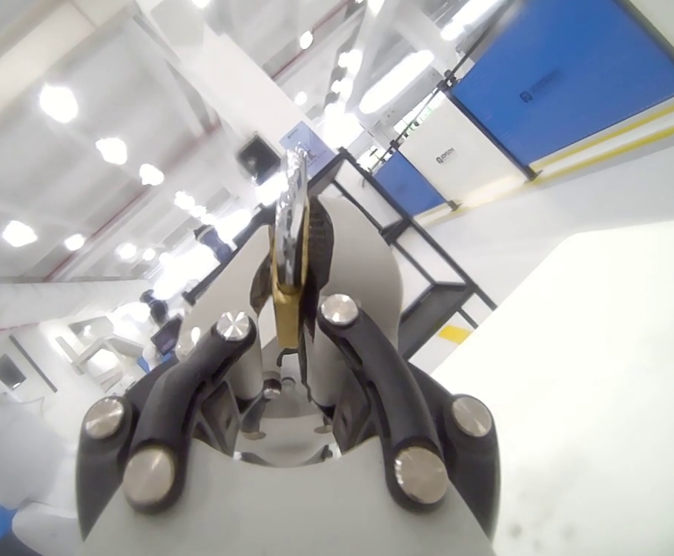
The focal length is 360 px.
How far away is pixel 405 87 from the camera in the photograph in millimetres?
5296

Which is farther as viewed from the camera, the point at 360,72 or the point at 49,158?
the point at 360,72

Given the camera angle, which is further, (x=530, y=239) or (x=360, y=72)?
(x=360, y=72)

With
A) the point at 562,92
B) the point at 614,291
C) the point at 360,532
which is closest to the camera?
the point at 360,532

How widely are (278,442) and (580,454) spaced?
29.9cm

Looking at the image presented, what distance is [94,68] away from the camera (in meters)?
2.550

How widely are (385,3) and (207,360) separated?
517.2 centimetres

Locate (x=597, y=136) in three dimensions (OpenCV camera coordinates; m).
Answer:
(1.693, -0.914, 2.337)

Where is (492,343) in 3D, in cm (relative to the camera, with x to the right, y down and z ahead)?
(24.0, 10.1, 59.7)

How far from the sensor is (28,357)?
4.484m

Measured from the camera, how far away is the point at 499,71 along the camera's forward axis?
242.4 cm

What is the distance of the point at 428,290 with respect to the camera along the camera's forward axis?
167.1cm

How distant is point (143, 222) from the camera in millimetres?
4985

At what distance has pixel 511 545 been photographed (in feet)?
1.088

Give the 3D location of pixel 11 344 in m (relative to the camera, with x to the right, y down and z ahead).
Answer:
(-4.440, 0.953, 4.403)

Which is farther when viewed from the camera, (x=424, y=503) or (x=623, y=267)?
(x=623, y=267)

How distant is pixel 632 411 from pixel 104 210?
17.082 feet

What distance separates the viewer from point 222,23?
3002 millimetres

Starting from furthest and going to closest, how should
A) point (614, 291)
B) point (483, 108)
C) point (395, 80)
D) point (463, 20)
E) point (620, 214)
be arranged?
point (395, 80), point (463, 20), point (483, 108), point (620, 214), point (614, 291)

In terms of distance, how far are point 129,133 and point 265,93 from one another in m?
1.984

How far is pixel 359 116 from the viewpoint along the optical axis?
5617 mm

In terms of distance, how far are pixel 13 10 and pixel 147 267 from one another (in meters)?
4.412

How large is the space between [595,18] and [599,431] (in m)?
2.357
